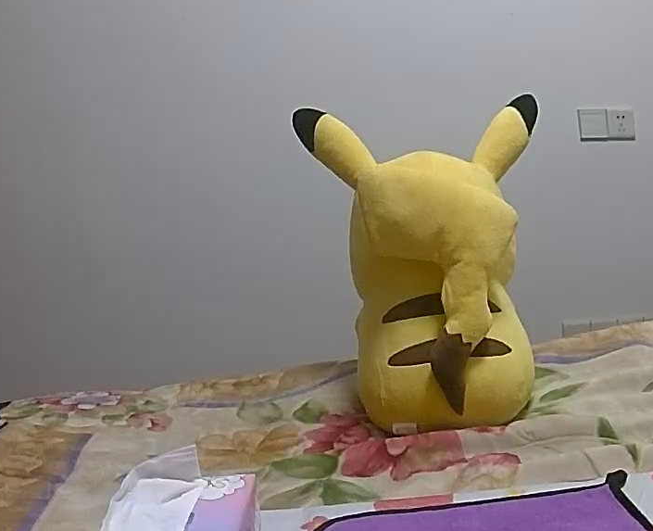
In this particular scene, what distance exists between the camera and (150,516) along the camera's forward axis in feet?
1.628

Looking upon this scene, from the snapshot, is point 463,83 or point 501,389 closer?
point 501,389

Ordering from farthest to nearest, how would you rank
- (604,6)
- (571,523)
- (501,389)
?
(604,6) → (501,389) → (571,523)

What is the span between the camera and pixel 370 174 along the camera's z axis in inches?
33.27

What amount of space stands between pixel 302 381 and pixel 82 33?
4.179 feet

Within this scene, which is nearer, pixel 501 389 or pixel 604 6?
pixel 501 389

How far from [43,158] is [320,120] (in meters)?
1.145

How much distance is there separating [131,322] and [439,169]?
1.260 m

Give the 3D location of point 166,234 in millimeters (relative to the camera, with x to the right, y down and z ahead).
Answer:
(-435, -92, 1855)

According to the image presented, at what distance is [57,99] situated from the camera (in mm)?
1808

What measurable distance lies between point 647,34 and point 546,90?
374mm

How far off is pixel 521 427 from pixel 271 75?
1.291 metres

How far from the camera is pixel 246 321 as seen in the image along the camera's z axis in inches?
74.15

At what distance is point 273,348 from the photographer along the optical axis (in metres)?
1.894

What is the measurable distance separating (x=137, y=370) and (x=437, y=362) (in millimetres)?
1298

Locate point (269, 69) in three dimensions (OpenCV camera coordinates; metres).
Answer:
(-0.155, -0.530, 1.805)

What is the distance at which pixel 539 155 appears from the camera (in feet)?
6.004

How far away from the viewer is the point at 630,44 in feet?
5.838

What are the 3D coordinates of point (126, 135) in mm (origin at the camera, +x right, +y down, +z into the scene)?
(-544, -369, 1822)

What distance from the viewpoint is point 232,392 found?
42.89 inches

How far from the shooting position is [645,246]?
6.084ft

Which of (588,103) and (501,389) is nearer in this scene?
(501,389)

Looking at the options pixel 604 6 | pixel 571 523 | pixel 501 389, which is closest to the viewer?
pixel 571 523
